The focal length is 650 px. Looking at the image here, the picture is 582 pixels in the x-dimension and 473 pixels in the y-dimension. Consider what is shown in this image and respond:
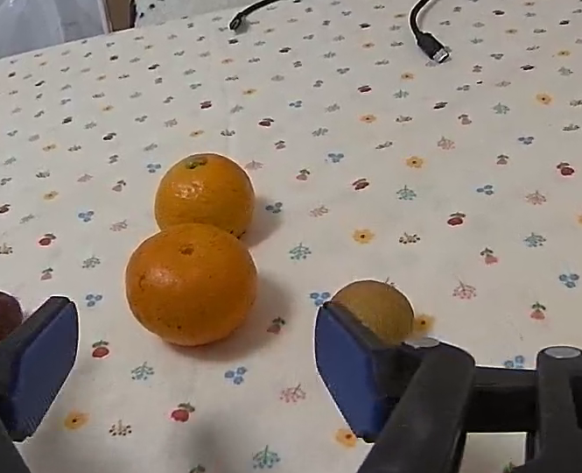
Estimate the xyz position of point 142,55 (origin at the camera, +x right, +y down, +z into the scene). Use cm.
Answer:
(-10.3, -12.6, 43.8)

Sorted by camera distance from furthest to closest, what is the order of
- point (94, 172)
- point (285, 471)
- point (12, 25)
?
point (12, 25)
point (94, 172)
point (285, 471)

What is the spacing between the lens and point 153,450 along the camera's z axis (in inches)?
7.61

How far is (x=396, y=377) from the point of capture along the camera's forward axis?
0.10m

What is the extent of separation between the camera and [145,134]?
0.35m

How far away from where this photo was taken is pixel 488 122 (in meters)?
0.29

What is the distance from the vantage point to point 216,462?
0.19 metres

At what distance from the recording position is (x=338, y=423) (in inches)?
7.59

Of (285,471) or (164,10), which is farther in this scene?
(164,10)

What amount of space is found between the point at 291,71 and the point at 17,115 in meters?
0.18

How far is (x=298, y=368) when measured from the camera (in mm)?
212

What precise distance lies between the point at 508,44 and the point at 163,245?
250 millimetres

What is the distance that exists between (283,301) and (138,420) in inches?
2.63

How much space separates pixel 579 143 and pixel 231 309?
174mm

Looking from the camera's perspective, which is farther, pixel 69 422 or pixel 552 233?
pixel 552 233

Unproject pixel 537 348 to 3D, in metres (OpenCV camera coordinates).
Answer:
(0.080, 0.037, 0.199)

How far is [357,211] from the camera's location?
26.6 centimetres
